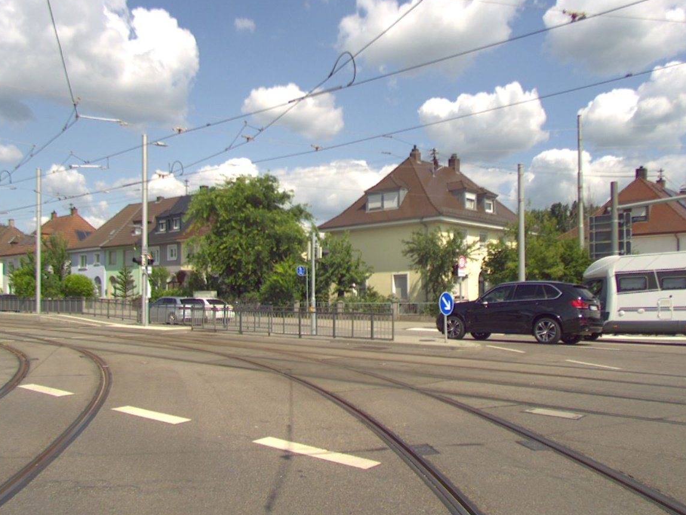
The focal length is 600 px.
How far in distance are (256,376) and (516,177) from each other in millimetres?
22251

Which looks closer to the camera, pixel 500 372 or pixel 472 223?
pixel 500 372

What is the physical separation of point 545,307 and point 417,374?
7.58 meters

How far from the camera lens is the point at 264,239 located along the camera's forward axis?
4056 centimetres

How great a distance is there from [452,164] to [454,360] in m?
35.4

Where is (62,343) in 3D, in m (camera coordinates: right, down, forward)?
(-8.44, 2.51, 17.45)

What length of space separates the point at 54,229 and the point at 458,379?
242ft

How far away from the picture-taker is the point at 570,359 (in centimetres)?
1303

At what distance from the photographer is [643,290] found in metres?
18.6

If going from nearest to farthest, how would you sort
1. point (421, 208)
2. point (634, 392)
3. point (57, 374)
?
point (634, 392) < point (57, 374) < point (421, 208)

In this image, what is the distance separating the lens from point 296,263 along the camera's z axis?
129ft

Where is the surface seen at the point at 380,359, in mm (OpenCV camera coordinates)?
(801, 2177, 13013)

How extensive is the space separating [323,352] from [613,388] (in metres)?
7.43

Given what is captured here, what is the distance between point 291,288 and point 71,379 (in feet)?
90.8

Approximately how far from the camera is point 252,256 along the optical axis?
39548mm

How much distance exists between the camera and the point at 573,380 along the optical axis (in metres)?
9.69

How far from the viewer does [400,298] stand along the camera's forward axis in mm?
38666

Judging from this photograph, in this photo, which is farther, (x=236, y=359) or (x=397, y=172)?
(x=397, y=172)

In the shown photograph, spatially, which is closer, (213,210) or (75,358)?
(75,358)

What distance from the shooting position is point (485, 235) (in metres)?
41.0

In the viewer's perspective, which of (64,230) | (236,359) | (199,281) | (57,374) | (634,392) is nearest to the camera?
(634,392)

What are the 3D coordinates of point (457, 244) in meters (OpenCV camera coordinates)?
(6.28, -0.69, 33.22)

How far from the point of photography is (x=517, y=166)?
1149 inches
